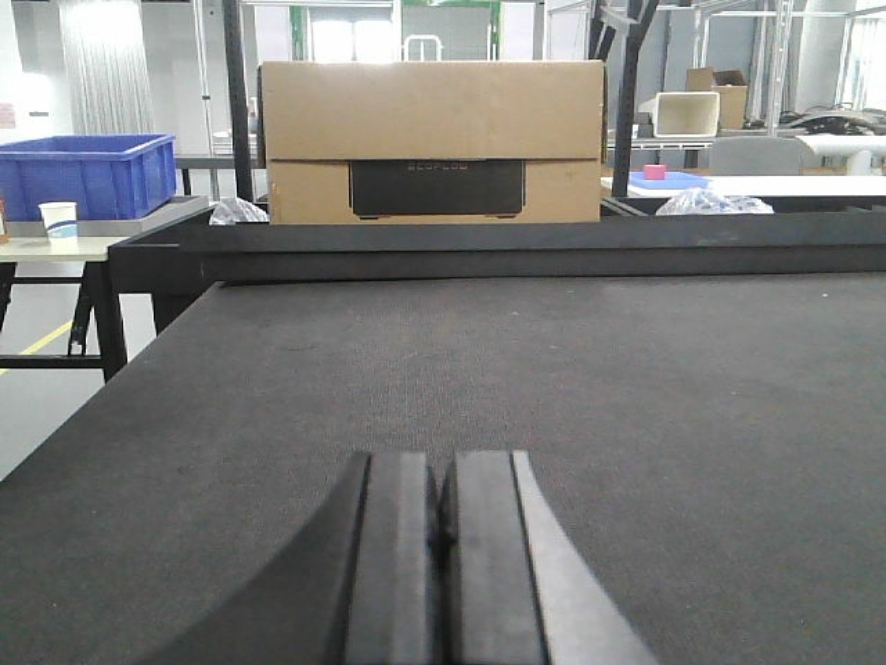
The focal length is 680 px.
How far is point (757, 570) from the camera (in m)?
0.352
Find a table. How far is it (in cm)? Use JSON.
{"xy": [623, 388], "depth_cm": 57.5}
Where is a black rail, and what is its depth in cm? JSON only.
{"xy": [485, 250], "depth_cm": 92.4}
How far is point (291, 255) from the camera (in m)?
0.875
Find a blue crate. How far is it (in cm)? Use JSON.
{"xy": [90, 173], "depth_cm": 119.5}
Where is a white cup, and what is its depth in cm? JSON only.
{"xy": [58, 219], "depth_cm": 118.5}
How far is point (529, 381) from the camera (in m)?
0.593
